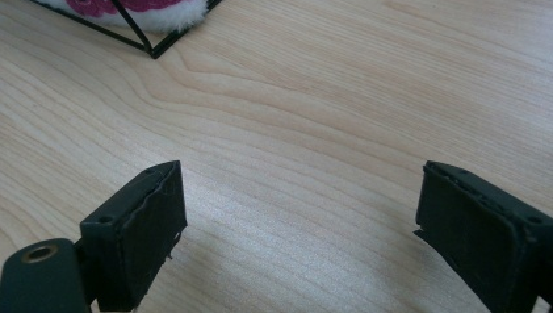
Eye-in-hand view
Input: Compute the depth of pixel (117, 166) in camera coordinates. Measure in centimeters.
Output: About 13 centimeters.
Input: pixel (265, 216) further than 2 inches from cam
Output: Yes.
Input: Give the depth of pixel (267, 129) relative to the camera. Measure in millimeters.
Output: About 133 millimeters.
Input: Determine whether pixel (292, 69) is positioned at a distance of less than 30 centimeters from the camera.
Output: Yes.
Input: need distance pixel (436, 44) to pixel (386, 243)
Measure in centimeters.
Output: About 12 centimeters.
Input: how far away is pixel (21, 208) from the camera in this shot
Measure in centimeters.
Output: About 12 centimeters.
